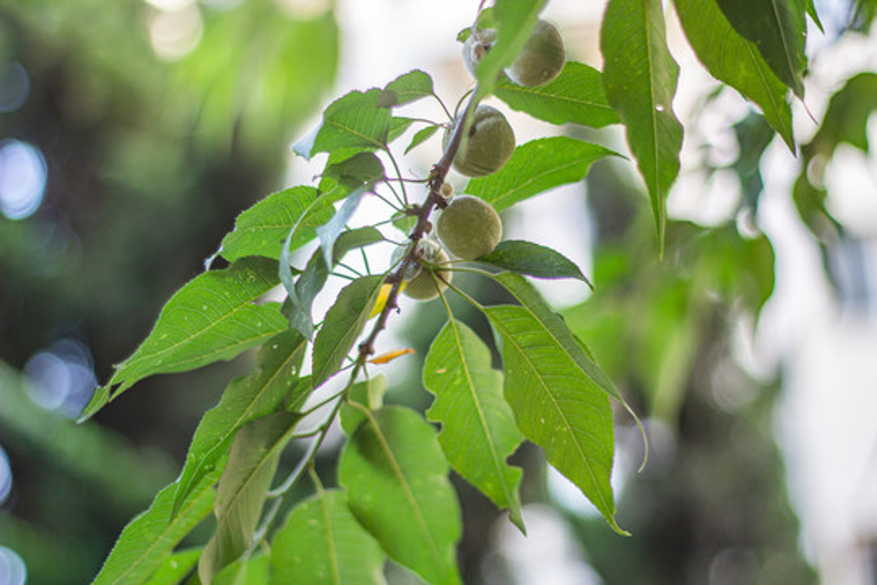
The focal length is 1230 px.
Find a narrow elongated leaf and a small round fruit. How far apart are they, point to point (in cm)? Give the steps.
Narrow elongated leaf: pixel (557, 405), depth ≈ 49.3 cm
Small round fruit: pixel (484, 143), depth ≈ 46.9 cm
Difference across the image ≈ 10.6 cm
Depth difference = 49.3 − 46.9 = 2.4 cm
Distance = √(difference across the image² + depth difference²) = √(10.6² + 2.4²) = 10.9 cm
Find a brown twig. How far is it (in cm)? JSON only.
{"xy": [419, 231], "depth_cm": 47.3}
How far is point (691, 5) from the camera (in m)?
0.441
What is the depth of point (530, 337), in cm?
49.7
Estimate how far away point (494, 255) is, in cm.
48.8
